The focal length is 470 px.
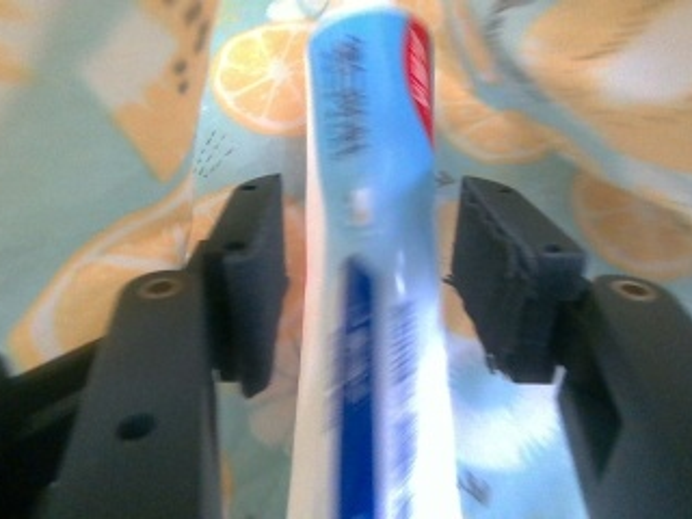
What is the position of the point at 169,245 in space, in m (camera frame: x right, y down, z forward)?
(-0.057, -0.005, 0.150)

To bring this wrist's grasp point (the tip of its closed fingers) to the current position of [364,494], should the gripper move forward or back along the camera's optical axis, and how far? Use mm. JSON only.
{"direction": "back", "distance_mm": 31}

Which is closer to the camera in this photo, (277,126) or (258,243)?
(258,243)

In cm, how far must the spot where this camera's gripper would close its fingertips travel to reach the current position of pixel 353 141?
2.3

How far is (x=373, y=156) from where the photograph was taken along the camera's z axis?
0.350 ft

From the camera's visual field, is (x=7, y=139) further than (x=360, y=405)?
Yes

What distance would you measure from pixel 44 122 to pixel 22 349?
2.98 inches

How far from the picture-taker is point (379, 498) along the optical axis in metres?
0.078

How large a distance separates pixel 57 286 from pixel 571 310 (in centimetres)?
13.8

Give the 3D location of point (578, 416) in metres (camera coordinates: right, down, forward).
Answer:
(0.036, 0.025, 0.074)

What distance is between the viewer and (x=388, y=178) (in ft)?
0.345

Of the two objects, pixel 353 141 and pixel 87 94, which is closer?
pixel 353 141

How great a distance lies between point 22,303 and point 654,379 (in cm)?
15.5

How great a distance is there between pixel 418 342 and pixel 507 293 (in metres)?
0.019

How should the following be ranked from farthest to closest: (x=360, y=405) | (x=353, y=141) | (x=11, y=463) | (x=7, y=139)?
(x=7, y=139)
(x=353, y=141)
(x=360, y=405)
(x=11, y=463)

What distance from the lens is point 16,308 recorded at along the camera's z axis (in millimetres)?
136

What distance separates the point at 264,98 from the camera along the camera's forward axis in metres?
0.172

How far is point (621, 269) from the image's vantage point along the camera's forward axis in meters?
0.153

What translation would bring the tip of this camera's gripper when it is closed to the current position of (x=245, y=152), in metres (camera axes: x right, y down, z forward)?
(-0.039, -0.034, 0.059)

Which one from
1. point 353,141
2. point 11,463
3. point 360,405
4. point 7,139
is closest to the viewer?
point 11,463

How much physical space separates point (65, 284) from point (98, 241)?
0.016 m

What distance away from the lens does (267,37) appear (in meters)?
0.179

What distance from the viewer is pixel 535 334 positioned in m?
0.084

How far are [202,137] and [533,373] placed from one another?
134mm

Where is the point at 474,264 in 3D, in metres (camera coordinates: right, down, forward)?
(0.027, 0.001, 0.101)

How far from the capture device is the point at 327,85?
0.114m

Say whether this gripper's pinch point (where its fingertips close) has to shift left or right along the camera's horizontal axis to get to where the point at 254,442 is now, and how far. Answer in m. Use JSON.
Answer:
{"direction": "left", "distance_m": 0.029}
